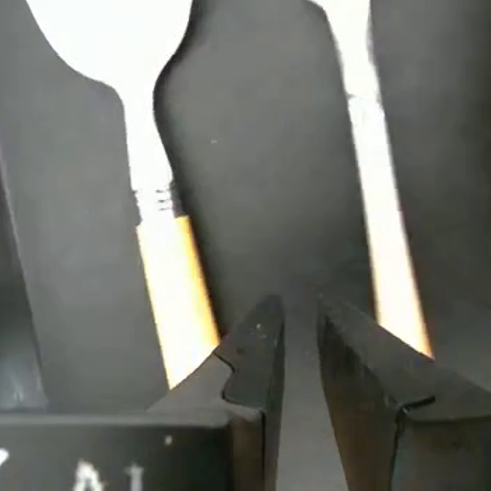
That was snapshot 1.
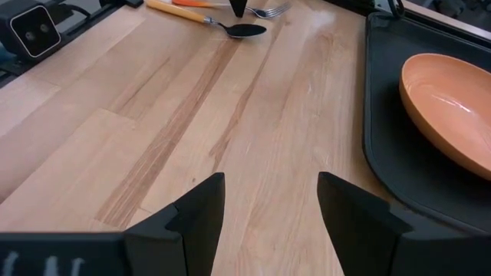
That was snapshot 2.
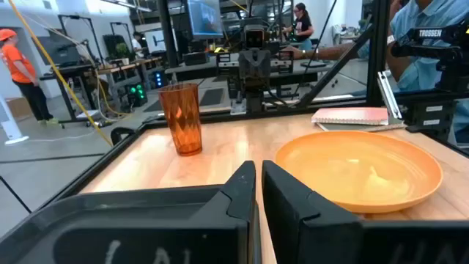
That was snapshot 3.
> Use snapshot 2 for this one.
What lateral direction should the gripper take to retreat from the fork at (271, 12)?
left
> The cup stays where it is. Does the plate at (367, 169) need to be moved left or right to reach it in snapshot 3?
left
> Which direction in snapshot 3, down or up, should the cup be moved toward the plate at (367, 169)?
down
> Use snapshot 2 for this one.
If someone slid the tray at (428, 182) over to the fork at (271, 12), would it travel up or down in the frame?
up
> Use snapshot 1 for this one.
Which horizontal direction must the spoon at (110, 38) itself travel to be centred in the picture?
right
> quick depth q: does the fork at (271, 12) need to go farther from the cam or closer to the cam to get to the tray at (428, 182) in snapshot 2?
closer
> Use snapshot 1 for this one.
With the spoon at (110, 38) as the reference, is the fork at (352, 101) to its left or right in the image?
right
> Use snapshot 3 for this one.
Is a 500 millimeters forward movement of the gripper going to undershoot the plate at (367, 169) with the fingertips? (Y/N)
N
